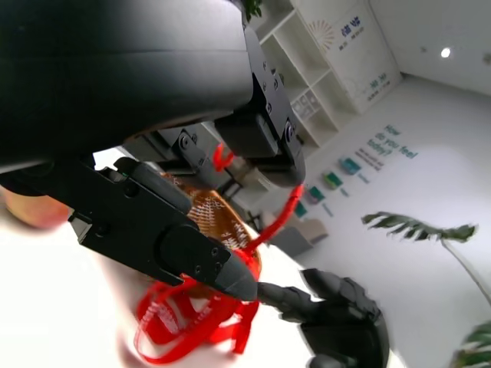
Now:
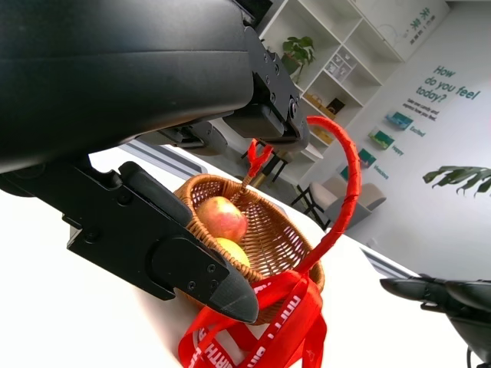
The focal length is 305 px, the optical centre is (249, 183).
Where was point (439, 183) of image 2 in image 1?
[374, 226]
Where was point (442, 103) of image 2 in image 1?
[387, 157]
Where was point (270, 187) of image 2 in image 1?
hidden
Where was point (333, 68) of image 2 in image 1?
[298, 107]
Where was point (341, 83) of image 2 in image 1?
[304, 122]
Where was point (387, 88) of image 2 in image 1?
[342, 135]
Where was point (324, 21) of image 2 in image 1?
[296, 64]
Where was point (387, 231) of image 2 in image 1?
[325, 265]
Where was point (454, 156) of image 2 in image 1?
[391, 205]
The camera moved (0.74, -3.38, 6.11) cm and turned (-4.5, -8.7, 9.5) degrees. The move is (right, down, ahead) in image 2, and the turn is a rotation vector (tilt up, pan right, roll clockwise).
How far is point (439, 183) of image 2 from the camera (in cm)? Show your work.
Match in image 1: (374, 226)
Lens distortion: small
Corrected for the turn = (374, 226) rotated by (4.5, 8.7, -9.5) degrees = (435, 178)
Parallax in y = 178 − 183 = -5 px, too small to triangulate
Depth ≈ 185.1 cm
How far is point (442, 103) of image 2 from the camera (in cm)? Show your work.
Match in image 1: (387, 157)
Lens distortion: small
Corrected for the turn = (387, 157) rotated by (4.5, 8.7, -9.5) degrees = (440, 101)
Parallax in x = 440 − 442 = -2 px, too small to triangulate
Depth ≈ 300.4 cm
